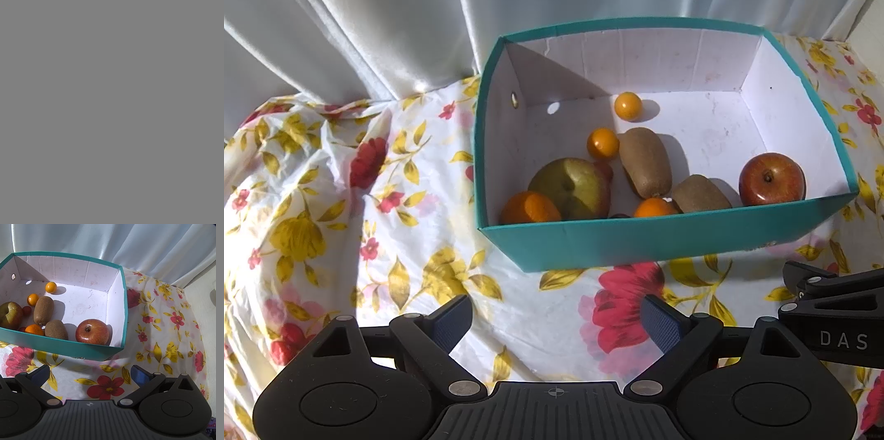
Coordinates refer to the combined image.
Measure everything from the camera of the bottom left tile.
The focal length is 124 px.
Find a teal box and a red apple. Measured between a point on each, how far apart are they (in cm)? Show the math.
Teal box: at (54, 342), depth ≈ 17.8 cm
Red apple: at (92, 331), depth ≈ 23.8 cm
Offset in the image plane ≈ 5.9 cm
Depth offset = 23.8 - 17.8 = 6.0 cm
Total distance = √(offset in the image plane² + depth offset²) = √(5.9² + 6.0²) = 8.4 cm
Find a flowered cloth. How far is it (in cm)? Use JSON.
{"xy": [162, 340], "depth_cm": 32.6}
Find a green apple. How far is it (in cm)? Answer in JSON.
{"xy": [9, 315], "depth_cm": 21.4}
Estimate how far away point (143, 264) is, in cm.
37.3
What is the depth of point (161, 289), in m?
0.41
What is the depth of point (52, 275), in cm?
30.3
